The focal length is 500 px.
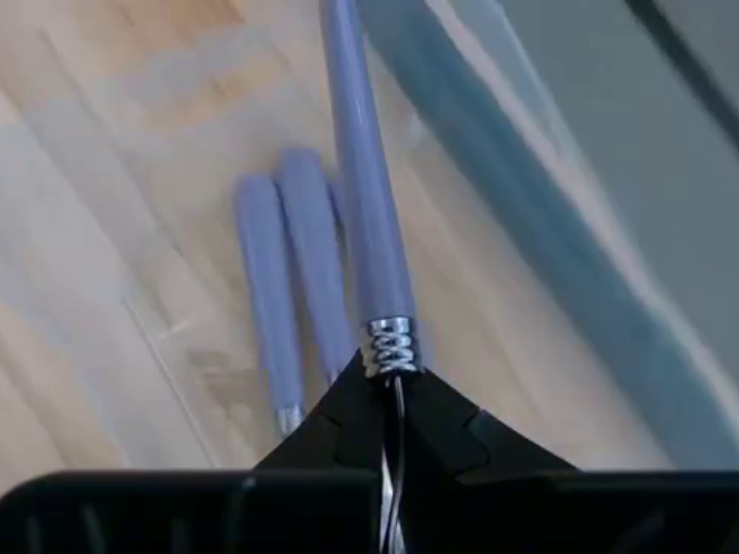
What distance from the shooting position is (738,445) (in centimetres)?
18.9

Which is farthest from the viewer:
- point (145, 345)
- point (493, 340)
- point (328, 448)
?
point (493, 340)

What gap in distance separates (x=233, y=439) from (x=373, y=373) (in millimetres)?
114

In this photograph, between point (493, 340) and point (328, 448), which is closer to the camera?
point (328, 448)

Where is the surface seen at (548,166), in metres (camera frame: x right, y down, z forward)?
(0.063, -0.039, 0.181)

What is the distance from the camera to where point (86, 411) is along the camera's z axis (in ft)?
0.57

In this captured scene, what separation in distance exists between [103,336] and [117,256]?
0.099 ft

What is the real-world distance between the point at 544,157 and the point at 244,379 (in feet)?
0.44

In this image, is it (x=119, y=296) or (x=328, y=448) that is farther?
(x=119, y=296)

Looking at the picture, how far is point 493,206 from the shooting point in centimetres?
20.3

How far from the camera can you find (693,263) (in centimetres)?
22.3

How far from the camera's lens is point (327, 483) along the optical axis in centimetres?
3.5

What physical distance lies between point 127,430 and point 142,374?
20 mm

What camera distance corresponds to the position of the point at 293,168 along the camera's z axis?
0.19 meters

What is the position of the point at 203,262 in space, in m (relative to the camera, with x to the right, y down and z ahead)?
(-0.063, -0.006, 0.186)

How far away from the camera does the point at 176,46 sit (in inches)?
7.69

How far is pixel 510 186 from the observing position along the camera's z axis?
0.633 ft

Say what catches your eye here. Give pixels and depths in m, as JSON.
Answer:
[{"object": "lilac-handled spoon", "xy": [367, 200], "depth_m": 0.103}]
